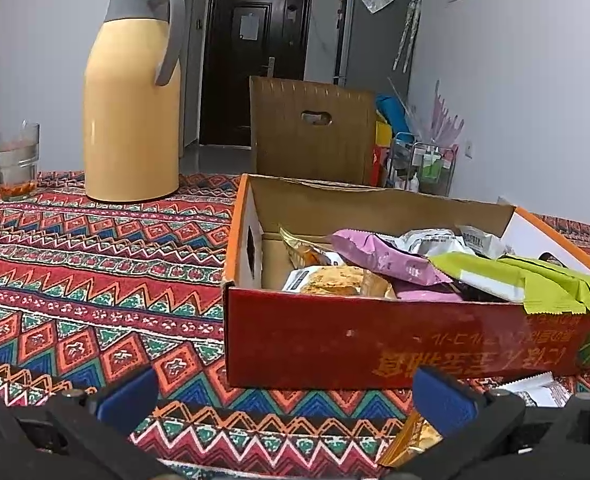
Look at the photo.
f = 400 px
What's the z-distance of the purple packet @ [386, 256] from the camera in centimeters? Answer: Around 28.7 cm.
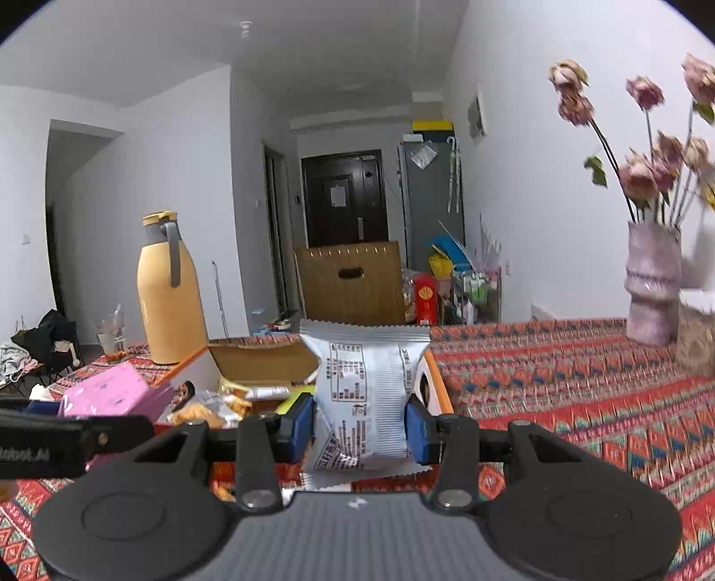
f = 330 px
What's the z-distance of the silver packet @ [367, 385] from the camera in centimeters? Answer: Around 12.6 cm.
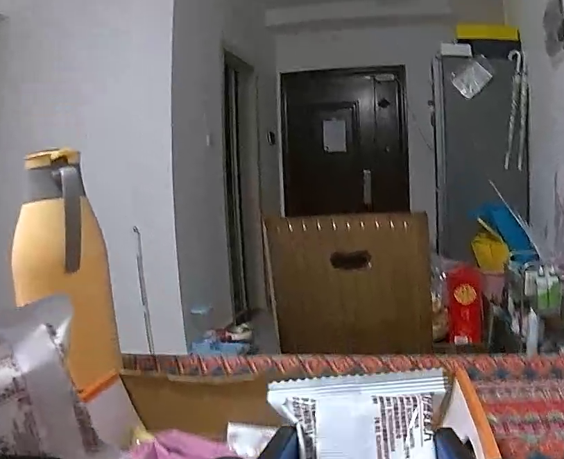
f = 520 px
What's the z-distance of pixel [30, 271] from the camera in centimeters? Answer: Around 58.9 cm.
